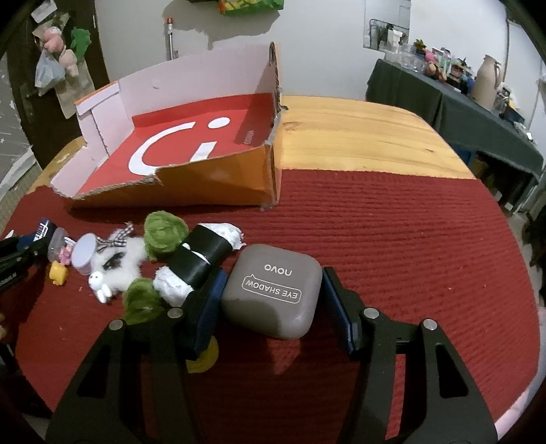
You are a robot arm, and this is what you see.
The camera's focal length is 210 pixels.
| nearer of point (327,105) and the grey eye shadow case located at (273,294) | the grey eye shadow case located at (273,294) |
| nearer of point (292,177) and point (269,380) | point (269,380) |
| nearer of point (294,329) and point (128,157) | point (294,329) |
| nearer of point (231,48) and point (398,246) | point (398,246) |
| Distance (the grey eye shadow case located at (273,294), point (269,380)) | 49 mm |
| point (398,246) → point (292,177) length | 108 mm |
